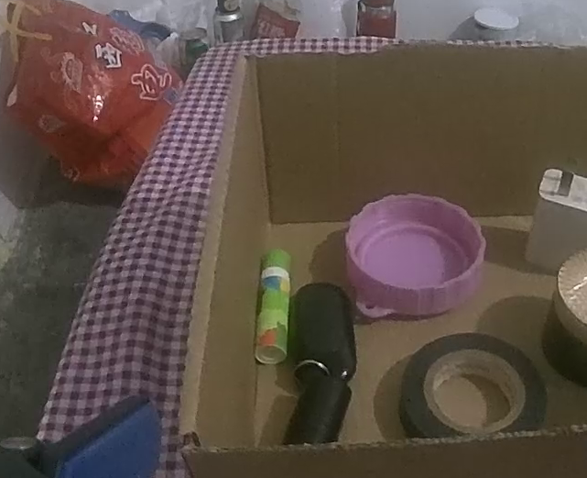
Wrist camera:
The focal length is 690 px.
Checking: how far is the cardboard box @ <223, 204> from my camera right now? 235 mm.
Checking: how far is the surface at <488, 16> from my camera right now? 1426 mm.
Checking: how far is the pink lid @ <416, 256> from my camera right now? 328 mm.
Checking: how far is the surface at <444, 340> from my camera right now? 287 mm.
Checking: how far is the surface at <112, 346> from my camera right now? 335 mm.
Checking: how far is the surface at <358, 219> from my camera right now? 327 mm.
